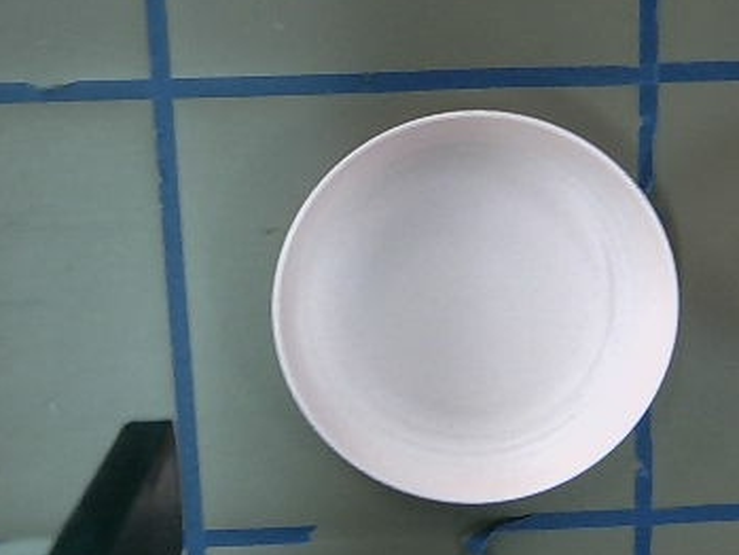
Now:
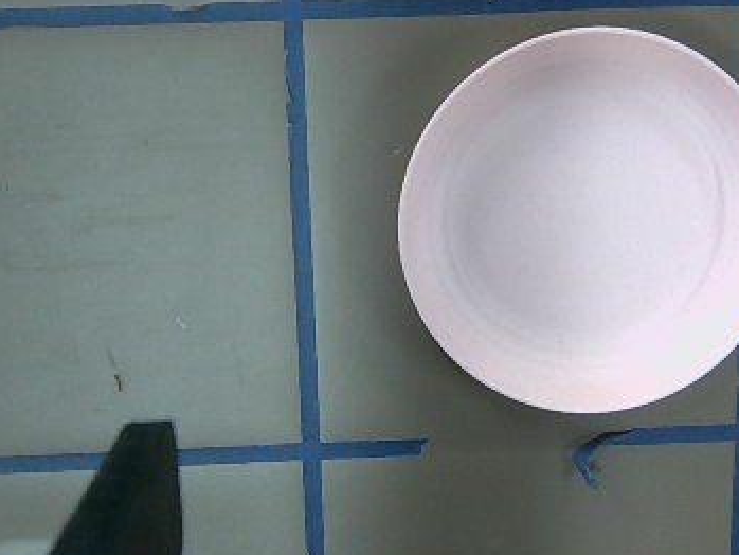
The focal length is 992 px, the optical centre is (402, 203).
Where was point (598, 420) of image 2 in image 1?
[492, 508]
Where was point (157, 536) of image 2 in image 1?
on the gripper
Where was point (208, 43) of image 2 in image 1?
[75, 123]
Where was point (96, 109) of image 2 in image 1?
out of view
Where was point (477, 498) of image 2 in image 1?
out of view
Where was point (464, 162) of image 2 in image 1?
[343, 245]
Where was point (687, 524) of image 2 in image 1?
out of view
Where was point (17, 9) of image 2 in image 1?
out of view
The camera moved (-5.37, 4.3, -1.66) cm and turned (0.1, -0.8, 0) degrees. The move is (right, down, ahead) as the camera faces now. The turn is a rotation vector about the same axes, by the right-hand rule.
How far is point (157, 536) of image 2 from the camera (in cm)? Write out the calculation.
Same point in image 1: it moves with the camera, so can't triangulate
Depth ≈ 13.3 cm
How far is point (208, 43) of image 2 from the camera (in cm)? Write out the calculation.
Same point in image 1: (75, 123)
Lens distortion: small
Without the rotation = (75, 123) rotated by (-0.1, 0.8, 0) degrees = (90, 125)
Parallax in x = 90 - 208 = -118 px
Pixels from centre = 90 - 402 = -312 px
Depth = (focal length · move right - pixels from centre · move ahead) / parallax = (992 · (-5.37) - (-312) · (-1.66)) / (-118) = (-5327.04 - 517.92) / (-118) = -5844.96 / (-118) = 49.5 cm
